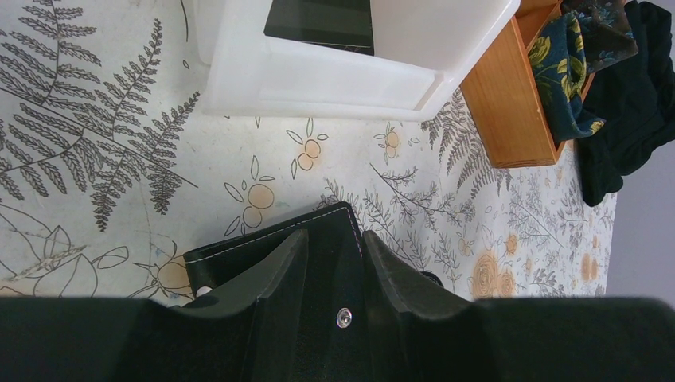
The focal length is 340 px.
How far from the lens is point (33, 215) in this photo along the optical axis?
4.06 inches

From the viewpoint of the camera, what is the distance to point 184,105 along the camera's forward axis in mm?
132

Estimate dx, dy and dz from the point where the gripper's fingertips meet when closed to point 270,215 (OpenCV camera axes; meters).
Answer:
(-0.029, -0.009, 0.006)

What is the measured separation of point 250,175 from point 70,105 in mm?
66

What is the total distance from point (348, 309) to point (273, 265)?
0.071 meters

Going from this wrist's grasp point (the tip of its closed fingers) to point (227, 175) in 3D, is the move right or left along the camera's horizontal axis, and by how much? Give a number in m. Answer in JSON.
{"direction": "left", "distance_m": 0.044}

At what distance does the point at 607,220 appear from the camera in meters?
0.538

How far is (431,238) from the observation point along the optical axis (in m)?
0.234

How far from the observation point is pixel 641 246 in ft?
1.810

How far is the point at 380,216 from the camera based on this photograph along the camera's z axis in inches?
7.93

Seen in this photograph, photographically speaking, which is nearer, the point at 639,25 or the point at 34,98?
the point at 34,98

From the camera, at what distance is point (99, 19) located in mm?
114

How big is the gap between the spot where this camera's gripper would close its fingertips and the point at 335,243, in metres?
0.012

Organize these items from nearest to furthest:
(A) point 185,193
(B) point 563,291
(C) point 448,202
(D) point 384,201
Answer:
(A) point 185,193 → (D) point 384,201 → (C) point 448,202 → (B) point 563,291

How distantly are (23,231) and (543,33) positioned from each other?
29.7cm

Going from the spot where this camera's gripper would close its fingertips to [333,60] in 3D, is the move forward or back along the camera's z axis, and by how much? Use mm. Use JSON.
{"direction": "back", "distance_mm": 27}

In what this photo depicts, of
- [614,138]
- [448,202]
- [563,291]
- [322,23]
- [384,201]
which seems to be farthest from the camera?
[614,138]

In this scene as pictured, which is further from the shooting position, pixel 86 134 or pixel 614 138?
pixel 614 138

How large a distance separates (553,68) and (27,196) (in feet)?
0.908

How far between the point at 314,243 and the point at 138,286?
7.0 cm

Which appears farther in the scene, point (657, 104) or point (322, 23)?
point (657, 104)

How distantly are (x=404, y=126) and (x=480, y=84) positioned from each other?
0.080m

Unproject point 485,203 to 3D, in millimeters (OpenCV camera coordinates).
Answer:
(120, 7, 282)

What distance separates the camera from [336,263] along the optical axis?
0.159m

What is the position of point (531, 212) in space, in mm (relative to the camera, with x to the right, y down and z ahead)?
(194, 18, 344)

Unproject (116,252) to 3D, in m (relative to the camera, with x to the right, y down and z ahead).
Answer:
(-0.077, 0.020, 0.117)

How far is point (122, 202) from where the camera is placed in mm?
118
